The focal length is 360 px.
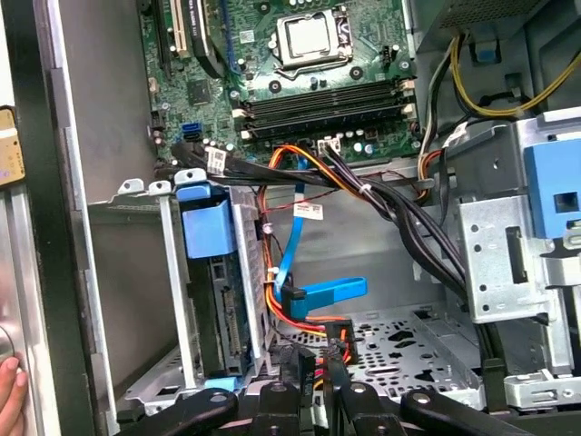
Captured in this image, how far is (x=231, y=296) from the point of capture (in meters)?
0.201

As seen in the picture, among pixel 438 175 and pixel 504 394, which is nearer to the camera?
pixel 504 394

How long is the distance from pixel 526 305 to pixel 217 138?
0.271 metres

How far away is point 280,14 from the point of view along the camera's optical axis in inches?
13.02

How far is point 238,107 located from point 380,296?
0.716 ft

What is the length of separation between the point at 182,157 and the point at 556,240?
0.252 m

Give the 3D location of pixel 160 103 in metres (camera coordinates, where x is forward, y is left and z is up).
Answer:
(0.339, 0.122, 0.113)

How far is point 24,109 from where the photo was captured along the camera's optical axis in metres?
0.183

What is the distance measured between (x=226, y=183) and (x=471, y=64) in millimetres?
249

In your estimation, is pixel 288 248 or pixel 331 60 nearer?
pixel 288 248

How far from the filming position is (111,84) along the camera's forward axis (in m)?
0.279

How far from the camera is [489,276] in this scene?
178 millimetres

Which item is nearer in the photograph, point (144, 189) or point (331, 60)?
point (144, 189)

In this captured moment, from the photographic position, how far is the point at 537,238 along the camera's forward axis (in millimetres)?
174

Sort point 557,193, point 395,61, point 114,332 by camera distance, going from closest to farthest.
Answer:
1. point 557,193
2. point 114,332
3. point 395,61

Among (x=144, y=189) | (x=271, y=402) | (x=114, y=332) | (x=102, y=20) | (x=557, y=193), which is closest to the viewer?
(x=271, y=402)

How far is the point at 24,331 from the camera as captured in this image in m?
0.371

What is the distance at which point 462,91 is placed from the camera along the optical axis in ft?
0.955

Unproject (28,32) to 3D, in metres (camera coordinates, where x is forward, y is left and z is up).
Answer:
(0.183, 0.134, 0.098)

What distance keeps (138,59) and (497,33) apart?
32.5 cm

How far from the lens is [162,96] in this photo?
13.32 inches

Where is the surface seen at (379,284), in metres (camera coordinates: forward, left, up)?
(0.343, -0.086, -0.059)

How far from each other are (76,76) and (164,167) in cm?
9.1
